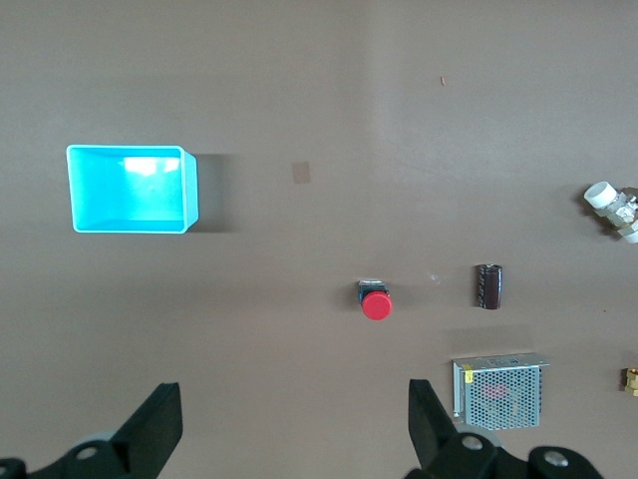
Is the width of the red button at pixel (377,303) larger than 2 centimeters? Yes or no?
yes
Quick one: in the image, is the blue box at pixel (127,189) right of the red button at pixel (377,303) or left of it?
left
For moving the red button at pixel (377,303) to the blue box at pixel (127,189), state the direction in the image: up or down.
up
